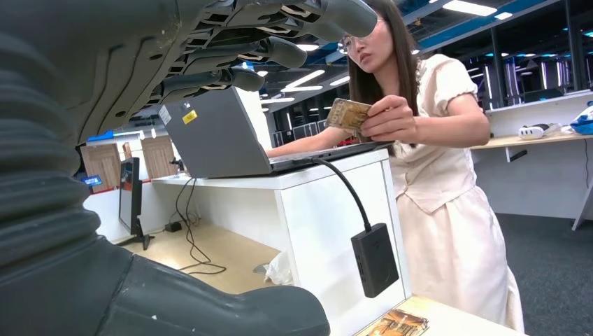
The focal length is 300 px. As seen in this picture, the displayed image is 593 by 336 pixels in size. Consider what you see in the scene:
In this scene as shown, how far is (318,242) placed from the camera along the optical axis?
39.2cm

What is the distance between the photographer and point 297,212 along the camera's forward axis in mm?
376

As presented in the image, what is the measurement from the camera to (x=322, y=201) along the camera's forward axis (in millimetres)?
393

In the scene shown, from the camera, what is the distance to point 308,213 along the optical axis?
0.384 metres

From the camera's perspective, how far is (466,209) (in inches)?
29.59

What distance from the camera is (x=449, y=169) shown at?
2.517 ft

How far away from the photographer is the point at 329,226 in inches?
15.72

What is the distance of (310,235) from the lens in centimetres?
38.6

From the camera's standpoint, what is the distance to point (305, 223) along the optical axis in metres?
0.382
